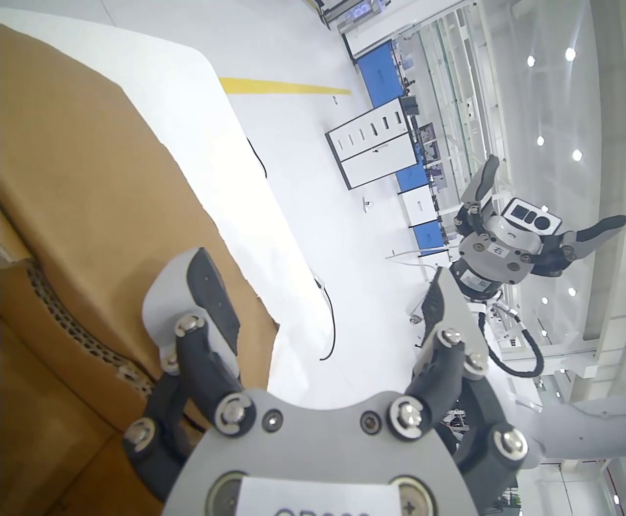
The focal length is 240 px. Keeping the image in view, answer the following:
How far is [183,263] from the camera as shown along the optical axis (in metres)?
0.09

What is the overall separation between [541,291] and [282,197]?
668.5cm

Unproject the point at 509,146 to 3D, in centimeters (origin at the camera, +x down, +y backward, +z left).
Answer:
(-252.5, -499.5, -432.1)

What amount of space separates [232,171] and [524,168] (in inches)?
277.28

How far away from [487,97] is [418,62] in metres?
1.68

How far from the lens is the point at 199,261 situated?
101 millimetres

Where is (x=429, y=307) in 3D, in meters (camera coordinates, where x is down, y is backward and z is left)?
(0.022, -0.104, -0.050)

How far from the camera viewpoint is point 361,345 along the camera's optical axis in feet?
7.02

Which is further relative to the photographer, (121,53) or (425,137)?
(425,137)

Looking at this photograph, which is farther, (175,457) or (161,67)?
(161,67)

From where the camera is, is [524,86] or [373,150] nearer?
[373,150]

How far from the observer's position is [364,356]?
6.999ft

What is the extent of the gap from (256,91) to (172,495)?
2.02 m

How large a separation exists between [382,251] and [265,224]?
304.9cm

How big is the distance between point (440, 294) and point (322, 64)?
3862mm

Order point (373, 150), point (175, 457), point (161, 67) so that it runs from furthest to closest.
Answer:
point (373, 150)
point (161, 67)
point (175, 457)

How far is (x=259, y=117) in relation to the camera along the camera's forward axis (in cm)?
156.9

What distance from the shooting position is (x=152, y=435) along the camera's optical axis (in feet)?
0.21

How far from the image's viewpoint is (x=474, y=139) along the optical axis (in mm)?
5237

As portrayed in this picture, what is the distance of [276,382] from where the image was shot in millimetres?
362

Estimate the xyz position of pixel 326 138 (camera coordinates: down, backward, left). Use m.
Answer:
(-1.347, -2.601, -0.101)

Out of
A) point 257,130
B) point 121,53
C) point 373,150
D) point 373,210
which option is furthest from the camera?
point 373,210

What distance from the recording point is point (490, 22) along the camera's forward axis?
4.11 meters
